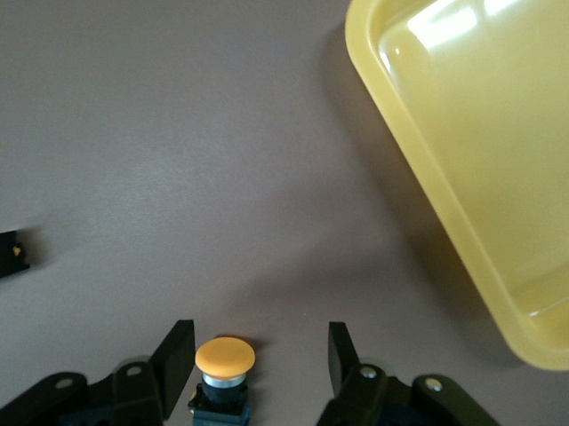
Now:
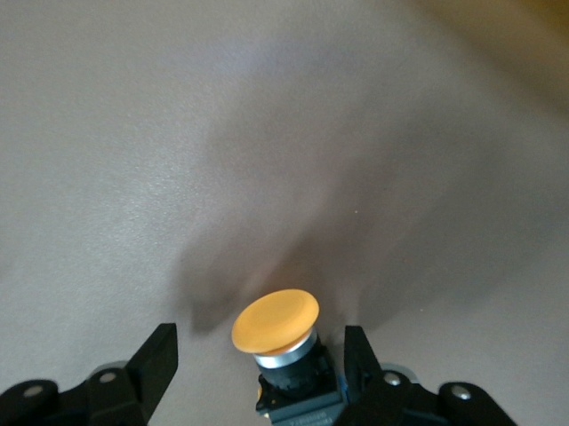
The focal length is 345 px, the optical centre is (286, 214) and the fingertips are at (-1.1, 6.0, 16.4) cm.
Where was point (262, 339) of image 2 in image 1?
[214, 366]
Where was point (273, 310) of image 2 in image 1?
[227, 351]
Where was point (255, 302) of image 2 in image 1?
[218, 339]
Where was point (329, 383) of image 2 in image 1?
[238, 410]
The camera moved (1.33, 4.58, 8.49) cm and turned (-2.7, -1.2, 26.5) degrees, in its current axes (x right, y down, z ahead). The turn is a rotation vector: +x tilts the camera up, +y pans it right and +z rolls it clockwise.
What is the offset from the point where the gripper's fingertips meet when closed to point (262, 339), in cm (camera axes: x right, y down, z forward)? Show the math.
Match in image 1: (214, 366)
Lens distortion: small
Corrected for the turn = (214, 366) rotated by (2.7, 1.2, -26.5) degrees = (293, 361)
Shift in x = 293 - 262 = 31 px
Pixels from centre = 293 - 286 = 7 px
Depth = (focal length × move right - pixels from centre × move ahead) / shift = (345 × 1.33 - 7 × 8.49) / 31 = (458.85 - 59.43) / 31 = 399.42 / 31 = 12.9 cm
Right of the camera = (x - centre x) × depth / focal length = (262 - 286) × 12.9 / 345 = -0.9 cm
Down from the camera = (y - centre y) × depth / focal length = (339 - 214) × 12.9 / 345 = 4.7 cm
Offset = (right, down, depth) - fingertips = (-0.9, 4.7, 12.9) - (-1.1, 6.0, 16.4) = (0.2, -1.3, -3.5) cm
Is that point where the fingertips would close? maybe
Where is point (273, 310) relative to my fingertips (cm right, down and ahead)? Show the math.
Match in image 1: (227, 351)
Lens distortion: small
Corrected for the turn = (227, 351) rotated by (2.7, 1.2, -26.5) degrees = (297, 343)
Shift in y = 343 - 310 = 33 px
Pixels from centre = 343 - 214 = 129 px
Depth = (focal length × move down - pixels from centre × move ahead) / shift = (345 × 4.58 - 129 × 8.49) / 33 = (1580.1 - 1095.21) / 33 = 484.89 / 33 = 14.7 cm
Right of the camera = (x - centre x) × depth / focal length = (273 - 286) × 14.7 / 345 = -0.6 cm
Down from the camera = (y - centre y) × depth / focal length = (310 - 214) × 14.7 / 345 = 4.1 cm
Offset = (right, down, depth) - fingertips = (-0.6, 4.1, 14.7) - (-1.1, 6.0, 16.4) = (0.5, -1.9, -1.7) cm
Is that point where the fingertips would close? no
